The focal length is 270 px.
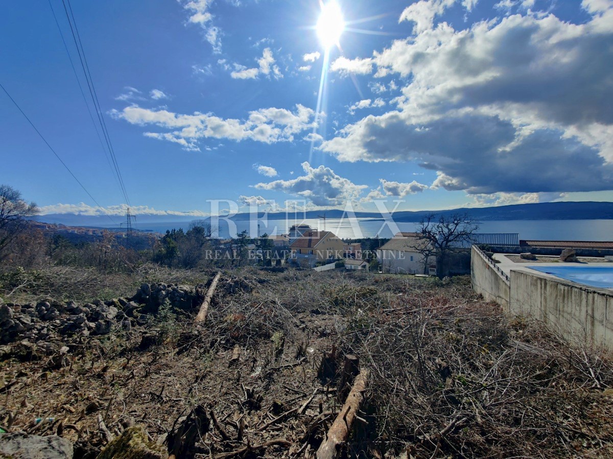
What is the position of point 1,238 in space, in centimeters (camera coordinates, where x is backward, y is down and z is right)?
(-935, 31, -1070)

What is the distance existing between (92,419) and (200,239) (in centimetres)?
1767

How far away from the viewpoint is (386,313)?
586 centimetres

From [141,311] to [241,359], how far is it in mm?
3304

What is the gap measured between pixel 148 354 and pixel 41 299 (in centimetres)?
312

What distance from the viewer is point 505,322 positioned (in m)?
5.09

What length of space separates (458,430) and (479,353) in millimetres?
1892

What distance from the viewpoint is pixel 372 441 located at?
8.20ft

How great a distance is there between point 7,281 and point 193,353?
5181 millimetres

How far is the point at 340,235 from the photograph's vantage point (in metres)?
34.0

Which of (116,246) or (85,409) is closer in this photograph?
(85,409)

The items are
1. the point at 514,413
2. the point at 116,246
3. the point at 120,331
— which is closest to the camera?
the point at 514,413

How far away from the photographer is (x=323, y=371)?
3.96 metres

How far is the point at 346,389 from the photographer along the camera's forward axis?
129 inches

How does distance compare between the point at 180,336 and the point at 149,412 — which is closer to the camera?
the point at 149,412

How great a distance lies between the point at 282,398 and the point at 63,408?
2427mm

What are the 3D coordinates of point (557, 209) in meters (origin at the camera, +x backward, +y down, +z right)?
(-41.16, -3.03, 38.65)

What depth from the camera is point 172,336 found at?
4.98 meters

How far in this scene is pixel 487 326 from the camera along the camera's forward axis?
461 cm

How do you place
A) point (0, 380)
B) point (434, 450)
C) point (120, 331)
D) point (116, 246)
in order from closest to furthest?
point (434, 450), point (0, 380), point (120, 331), point (116, 246)

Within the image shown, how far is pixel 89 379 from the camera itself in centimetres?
361

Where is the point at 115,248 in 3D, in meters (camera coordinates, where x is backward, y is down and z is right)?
(-13.31, 0.96, -9.54)

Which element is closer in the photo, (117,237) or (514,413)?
(514,413)
